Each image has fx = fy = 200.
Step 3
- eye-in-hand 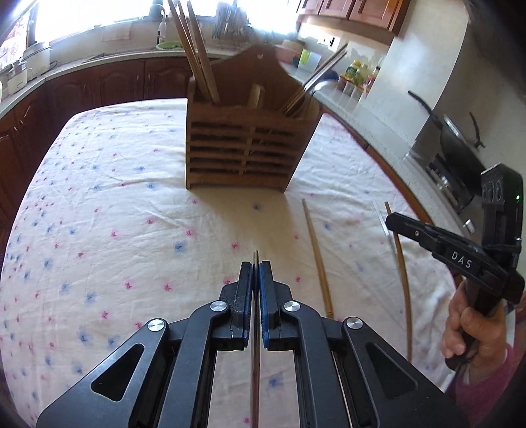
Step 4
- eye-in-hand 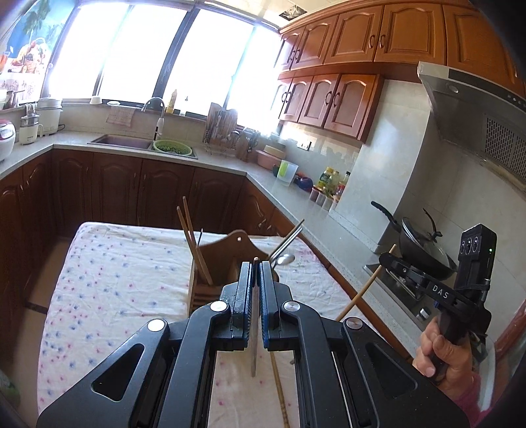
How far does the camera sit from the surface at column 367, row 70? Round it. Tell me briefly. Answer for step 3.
Roughly 84 cm from the viewpoint.
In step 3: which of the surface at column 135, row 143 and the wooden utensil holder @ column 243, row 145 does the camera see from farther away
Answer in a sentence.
The surface at column 135, row 143 is further away.
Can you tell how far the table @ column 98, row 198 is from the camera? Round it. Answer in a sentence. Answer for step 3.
The camera is 21 cm from the table @ column 98, row 198.
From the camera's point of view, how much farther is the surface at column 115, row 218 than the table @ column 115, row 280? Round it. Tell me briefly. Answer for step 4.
Estimated 85 cm.
